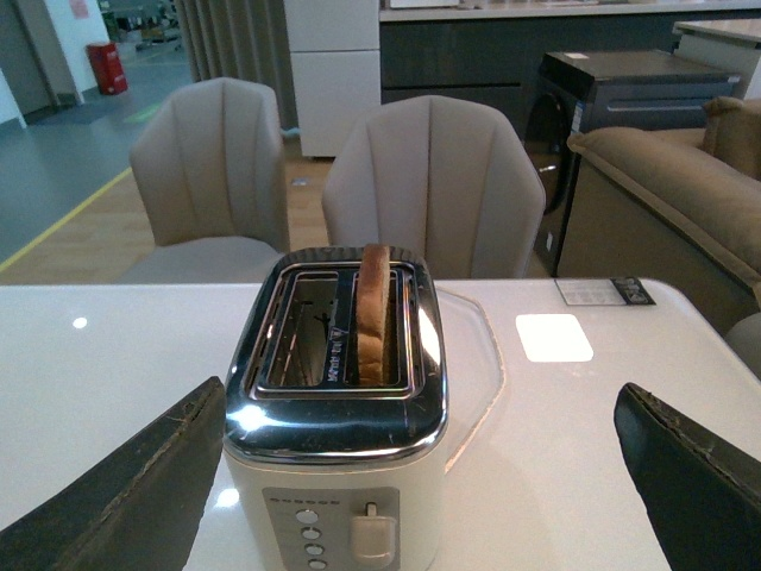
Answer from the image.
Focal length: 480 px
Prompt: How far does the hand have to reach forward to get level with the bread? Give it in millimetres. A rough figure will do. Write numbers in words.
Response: two hundred seven millimetres

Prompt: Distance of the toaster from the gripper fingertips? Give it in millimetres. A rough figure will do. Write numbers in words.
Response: one hundred ninety millimetres

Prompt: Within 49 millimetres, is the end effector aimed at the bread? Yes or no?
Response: no

